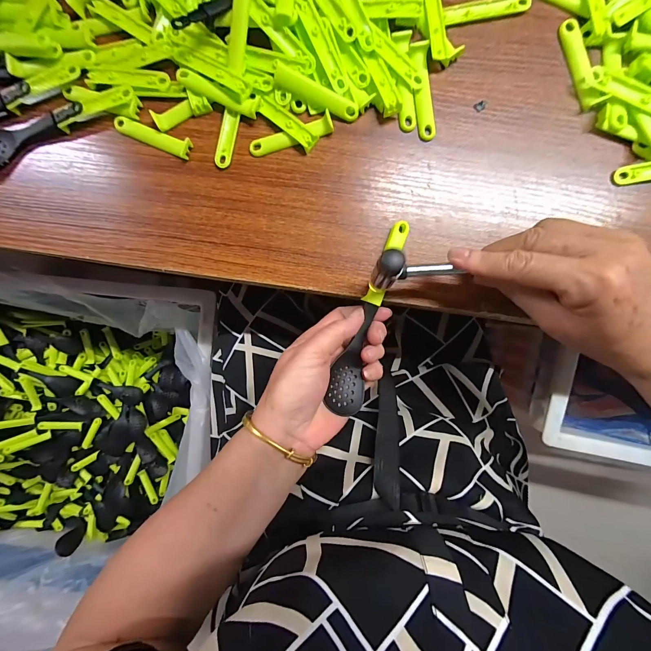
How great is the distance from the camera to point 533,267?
0.685 ft

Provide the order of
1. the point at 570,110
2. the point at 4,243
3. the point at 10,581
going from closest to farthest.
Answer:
1. the point at 570,110
2. the point at 4,243
3. the point at 10,581

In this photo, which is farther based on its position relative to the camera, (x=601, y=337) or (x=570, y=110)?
(x=570, y=110)

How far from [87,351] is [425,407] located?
0.712 m

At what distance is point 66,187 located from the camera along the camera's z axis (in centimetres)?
30.0

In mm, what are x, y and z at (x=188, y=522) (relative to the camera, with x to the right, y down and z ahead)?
(-103, 149, 241)

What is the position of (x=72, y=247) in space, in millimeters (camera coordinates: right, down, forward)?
(-242, -75, 304)

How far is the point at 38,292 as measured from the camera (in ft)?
1.758

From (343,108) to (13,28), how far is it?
30.9cm

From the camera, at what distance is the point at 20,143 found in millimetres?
302

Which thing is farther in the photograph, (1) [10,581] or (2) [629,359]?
(1) [10,581]

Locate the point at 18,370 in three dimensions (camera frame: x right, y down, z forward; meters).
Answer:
(-0.617, 0.090, 0.638)

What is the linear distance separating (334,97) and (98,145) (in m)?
0.225

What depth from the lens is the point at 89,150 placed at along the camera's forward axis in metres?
0.300

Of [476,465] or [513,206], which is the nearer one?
[513,206]

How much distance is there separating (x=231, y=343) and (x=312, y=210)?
0.760 ft

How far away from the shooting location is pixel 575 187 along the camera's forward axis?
0.280m

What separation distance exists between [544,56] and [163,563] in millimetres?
514

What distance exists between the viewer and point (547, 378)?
523 mm

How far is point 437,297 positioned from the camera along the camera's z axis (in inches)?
11.39

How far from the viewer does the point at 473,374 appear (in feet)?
1.346

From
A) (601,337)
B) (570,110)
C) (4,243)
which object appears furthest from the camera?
(4,243)

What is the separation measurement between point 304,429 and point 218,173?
0.240 m
